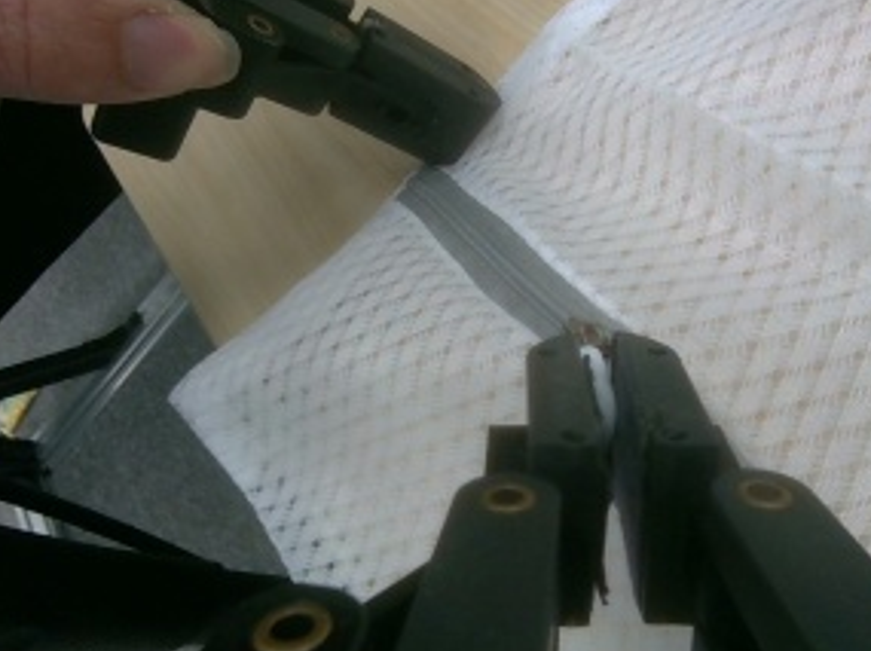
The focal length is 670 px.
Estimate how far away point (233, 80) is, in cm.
13.5
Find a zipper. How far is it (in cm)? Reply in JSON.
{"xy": [499, 258], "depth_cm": 17.3}
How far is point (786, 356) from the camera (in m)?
0.141
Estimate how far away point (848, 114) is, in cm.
14.7
